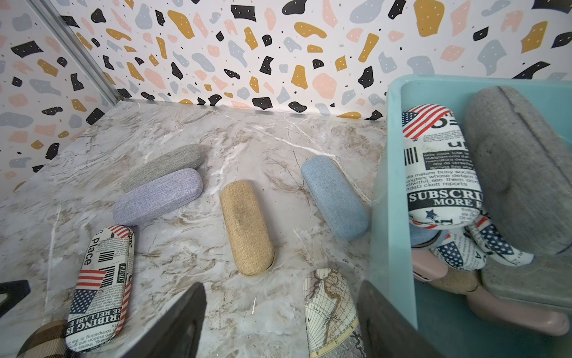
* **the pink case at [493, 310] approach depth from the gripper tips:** 7.2 cm
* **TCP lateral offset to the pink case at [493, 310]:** right 22.5 cm
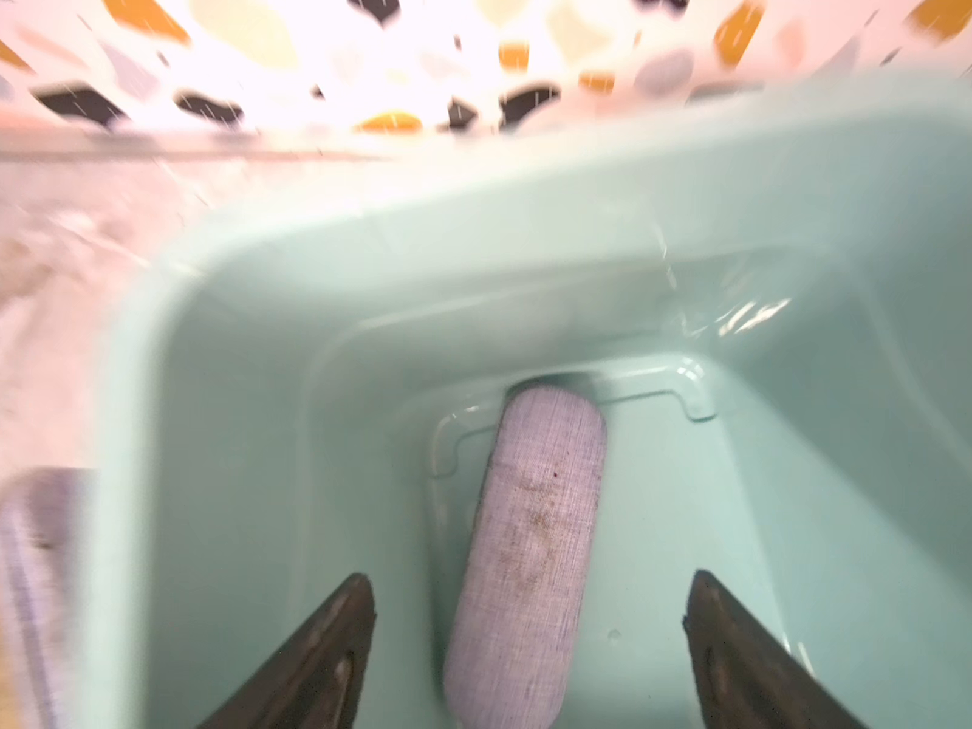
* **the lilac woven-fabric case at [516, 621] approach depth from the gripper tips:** 6.0 cm
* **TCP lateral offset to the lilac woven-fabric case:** left 0.8 cm
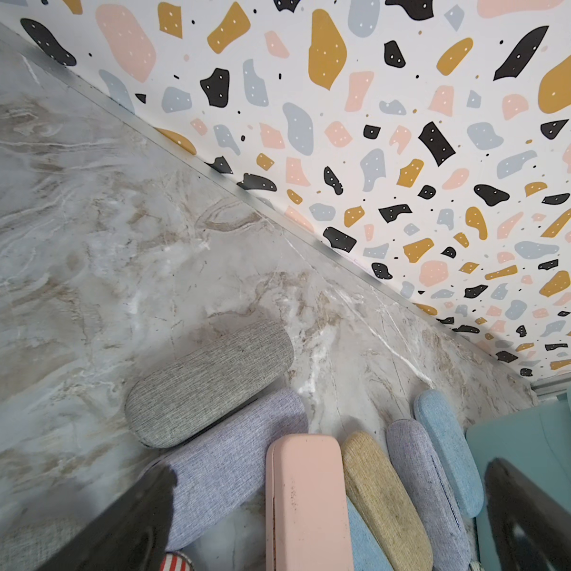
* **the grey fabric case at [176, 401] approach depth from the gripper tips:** 12.7 cm
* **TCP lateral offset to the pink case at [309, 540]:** left 1.4 cm
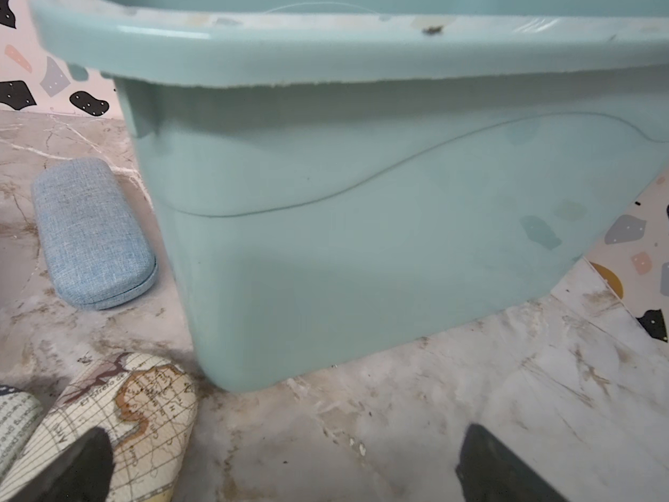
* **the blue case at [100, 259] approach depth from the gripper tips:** 12.6 cm
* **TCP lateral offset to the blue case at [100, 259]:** left 11.5 cm
